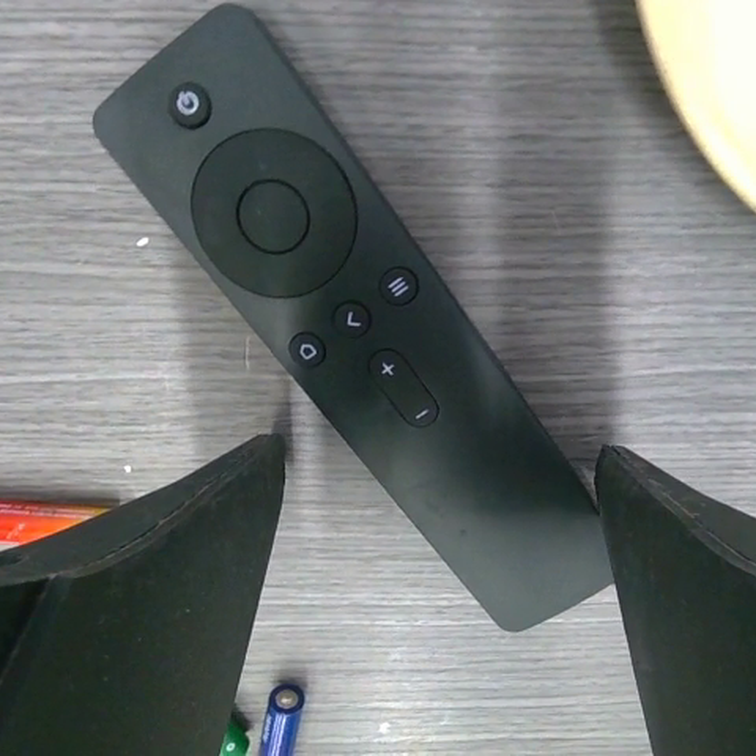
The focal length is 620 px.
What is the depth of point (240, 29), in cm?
11.1
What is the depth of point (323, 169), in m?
0.12
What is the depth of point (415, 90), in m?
0.12
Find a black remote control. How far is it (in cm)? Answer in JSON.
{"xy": [218, 129], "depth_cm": 11.6}
